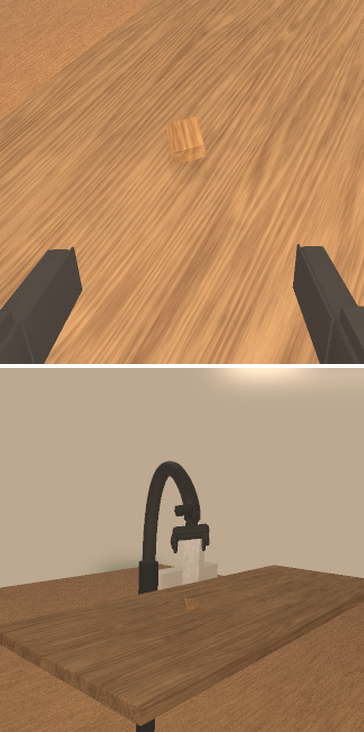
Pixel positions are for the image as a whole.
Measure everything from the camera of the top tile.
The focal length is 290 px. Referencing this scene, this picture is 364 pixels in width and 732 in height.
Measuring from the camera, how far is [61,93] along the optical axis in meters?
0.46

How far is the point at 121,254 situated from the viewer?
29.1 centimetres

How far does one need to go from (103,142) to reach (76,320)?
201 mm

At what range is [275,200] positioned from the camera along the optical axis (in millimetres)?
282

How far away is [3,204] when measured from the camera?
36.0 centimetres

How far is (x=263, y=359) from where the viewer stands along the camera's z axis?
8.67 inches

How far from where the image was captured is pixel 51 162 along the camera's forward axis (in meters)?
0.38

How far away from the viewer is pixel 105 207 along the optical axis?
1.066ft

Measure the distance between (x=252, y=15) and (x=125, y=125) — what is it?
0.30 metres

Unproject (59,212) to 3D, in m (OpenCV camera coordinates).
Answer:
(-0.130, 0.031, 0.335)

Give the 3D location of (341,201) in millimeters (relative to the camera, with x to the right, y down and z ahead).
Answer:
(149, 18, 266)

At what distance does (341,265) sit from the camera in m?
0.24
